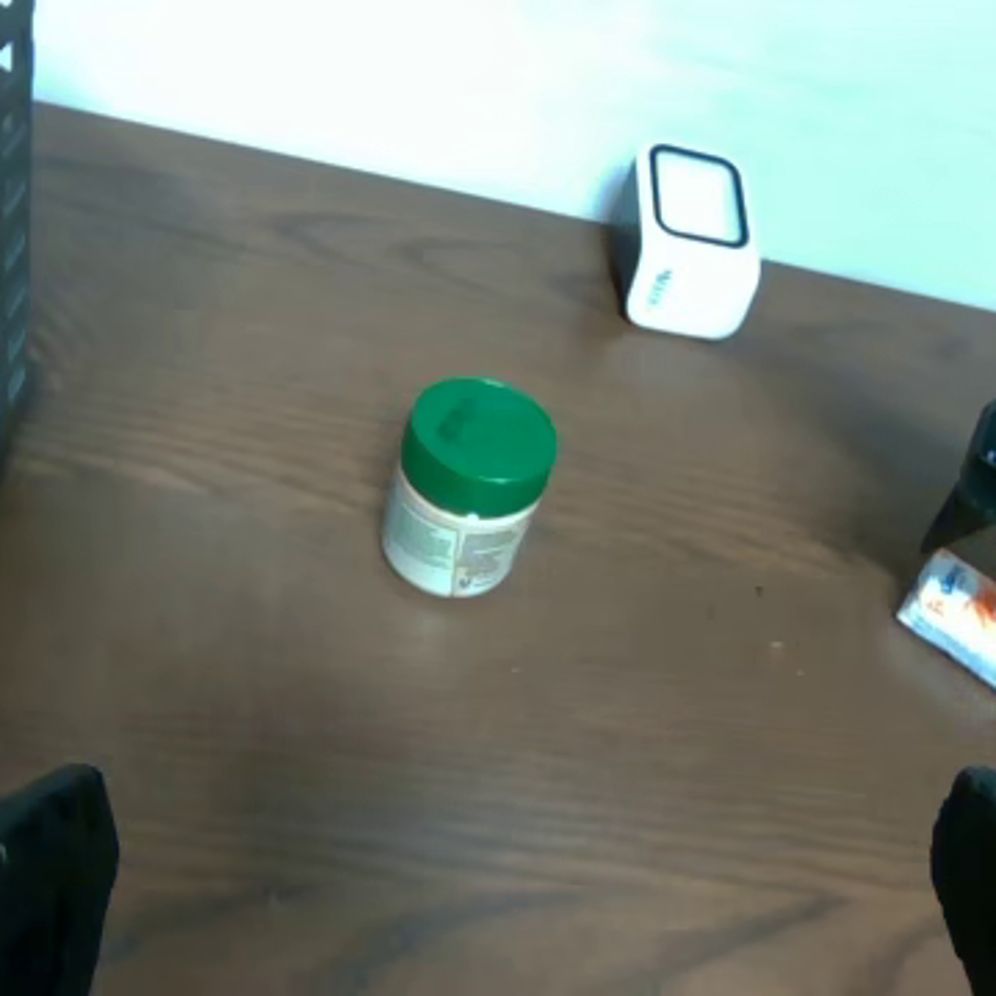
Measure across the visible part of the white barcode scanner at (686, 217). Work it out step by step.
True size ≈ 13.1 cm
Edge pixels: (686, 150), (686, 333)
Size in the image = 333 - 150 = 183 px
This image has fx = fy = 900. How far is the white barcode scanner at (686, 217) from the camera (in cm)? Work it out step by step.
Distance = focal length · true size / size in the image = 900 · 13.1 / 183 = 64.4 cm
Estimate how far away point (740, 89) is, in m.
0.649
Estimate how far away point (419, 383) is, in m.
0.527
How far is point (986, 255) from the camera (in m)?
0.764
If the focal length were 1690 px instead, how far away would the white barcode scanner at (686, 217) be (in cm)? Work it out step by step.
Distance = focal length · true size / size in the image = 1690 · 13.1 / 183 = 121.0 cm
